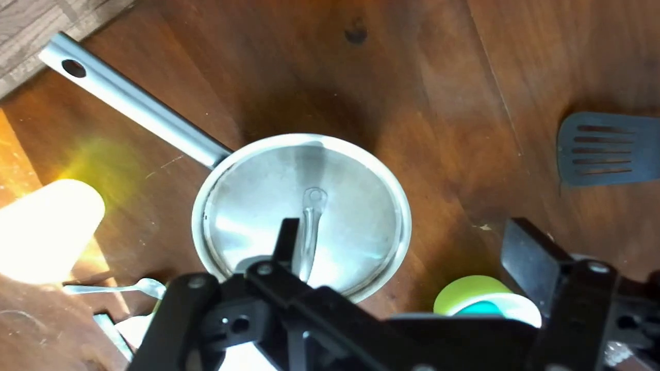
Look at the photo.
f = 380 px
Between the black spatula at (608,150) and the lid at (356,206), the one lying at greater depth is the black spatula.
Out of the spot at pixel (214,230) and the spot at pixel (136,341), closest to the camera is the spot at pixel (214,230).
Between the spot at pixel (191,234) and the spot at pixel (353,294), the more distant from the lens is the spot at pixel (191,234).
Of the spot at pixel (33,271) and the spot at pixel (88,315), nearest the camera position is the spot at pixel (33,271).
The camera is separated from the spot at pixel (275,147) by 29.8 cm.
